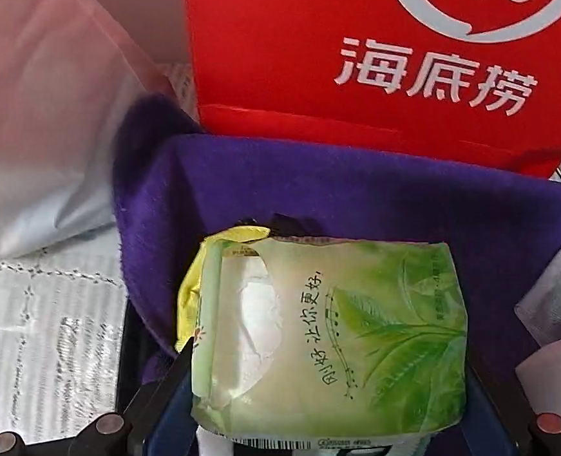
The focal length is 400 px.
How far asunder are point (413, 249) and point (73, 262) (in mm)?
178

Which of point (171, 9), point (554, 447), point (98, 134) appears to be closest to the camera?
point (554, 447)

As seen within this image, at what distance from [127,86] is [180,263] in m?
0.092

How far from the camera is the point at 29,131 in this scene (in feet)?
0.438

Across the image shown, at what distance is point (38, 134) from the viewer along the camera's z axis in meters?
0.139

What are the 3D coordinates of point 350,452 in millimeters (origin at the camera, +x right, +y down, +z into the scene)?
(26, 91, 140)

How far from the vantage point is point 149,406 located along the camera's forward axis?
8.1 cm

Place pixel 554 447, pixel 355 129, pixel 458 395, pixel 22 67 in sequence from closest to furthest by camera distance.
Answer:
pixel 554 447, pixel 458 395, pixel 22 67, pixel 355 129

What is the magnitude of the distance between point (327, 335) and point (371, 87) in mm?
121

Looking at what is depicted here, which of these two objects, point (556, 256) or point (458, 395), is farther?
point (556, 256)

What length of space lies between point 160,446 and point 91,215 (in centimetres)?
14.6

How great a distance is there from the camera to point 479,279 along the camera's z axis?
0.206 meters

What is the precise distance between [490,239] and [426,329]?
5.94 inches

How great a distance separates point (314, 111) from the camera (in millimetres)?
188

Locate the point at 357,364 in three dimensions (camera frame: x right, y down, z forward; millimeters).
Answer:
(19, 34, 92)

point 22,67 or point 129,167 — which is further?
point 129,167

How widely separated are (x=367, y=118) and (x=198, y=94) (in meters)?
0.085

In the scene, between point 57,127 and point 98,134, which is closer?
point 57,127

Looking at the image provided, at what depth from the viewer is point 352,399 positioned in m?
0.088

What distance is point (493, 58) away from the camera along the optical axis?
145mm

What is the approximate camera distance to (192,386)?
0.093 m

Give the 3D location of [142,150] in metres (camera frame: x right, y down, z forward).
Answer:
(-0.071, -0.039, 0.191)

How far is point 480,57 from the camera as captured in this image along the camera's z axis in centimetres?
14.6
